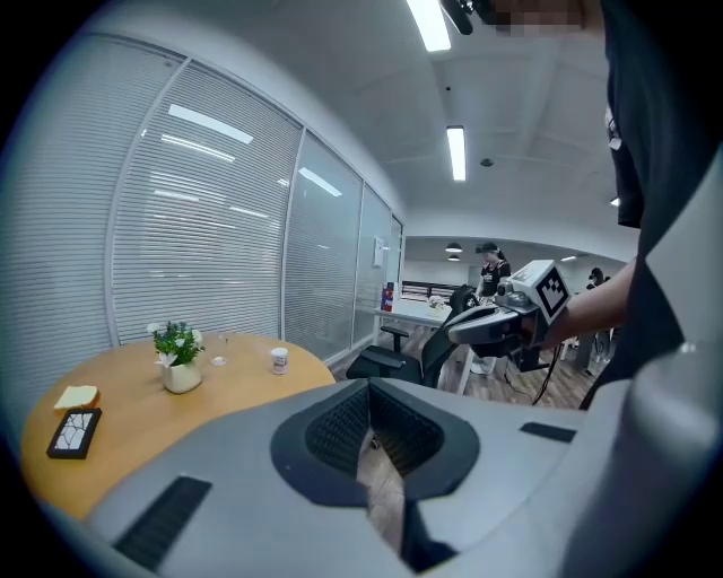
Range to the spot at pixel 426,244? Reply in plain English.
The distance between the lens and the spot at pixel 426,244 is 475.6 cm.
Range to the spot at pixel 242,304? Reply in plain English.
The distance between the lens and the spot at pixel 242,304 is 100.0 cm.
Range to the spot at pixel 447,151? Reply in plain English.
The distance between the lens and the spot at pixel 447,151 is 210.3 cm.
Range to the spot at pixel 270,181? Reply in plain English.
The distance between the lens and the spot at pixel 270,181 is 103.8 cm.
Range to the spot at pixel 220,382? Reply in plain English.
The distance between the lens and the spot at pixel 220,382 is 37.9 cm.
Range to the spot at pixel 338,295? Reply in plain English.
The distance between the lens and the spot at pixel 338,295 is 192.8 cm.
